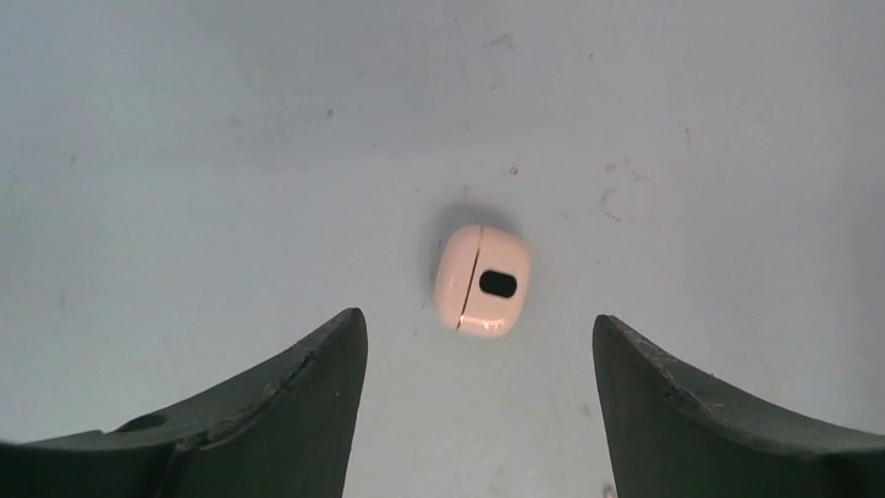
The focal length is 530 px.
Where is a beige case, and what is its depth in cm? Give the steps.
Location: (485, 261)
Edges: (469, 332), (495, 228)
Size in the image = √((495 − 469)² + (332 − 228)²) = 107 px
Real size ≈ 5.2 cm
Depth = focal length × real size / size in the image = 530 × 5.2 / 107 = 25.8 cm
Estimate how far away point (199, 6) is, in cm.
26.3
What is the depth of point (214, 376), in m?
0.26
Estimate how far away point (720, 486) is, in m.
0.07
